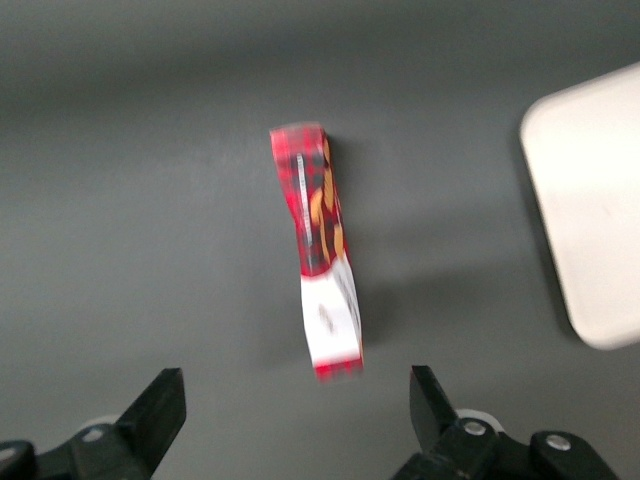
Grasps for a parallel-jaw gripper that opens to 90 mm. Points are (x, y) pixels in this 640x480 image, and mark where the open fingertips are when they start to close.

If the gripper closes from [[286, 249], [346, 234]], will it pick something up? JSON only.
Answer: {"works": true}

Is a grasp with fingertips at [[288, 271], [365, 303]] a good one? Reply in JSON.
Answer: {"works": true}

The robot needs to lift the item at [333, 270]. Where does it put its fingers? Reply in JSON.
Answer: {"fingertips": [[288, 257], [347, 247]]}

